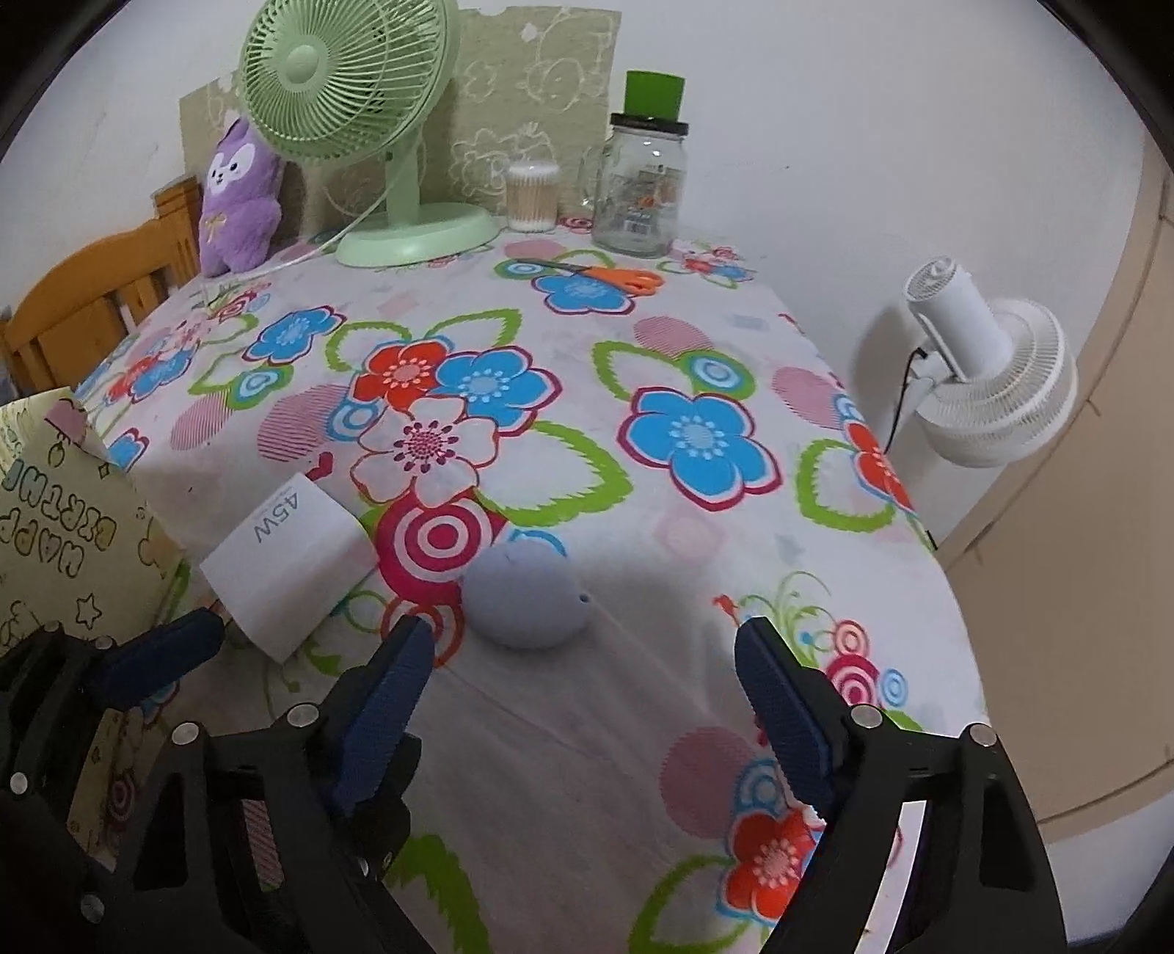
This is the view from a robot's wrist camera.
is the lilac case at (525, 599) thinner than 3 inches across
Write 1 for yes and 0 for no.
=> 1
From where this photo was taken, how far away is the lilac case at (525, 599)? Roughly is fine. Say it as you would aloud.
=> Six inches
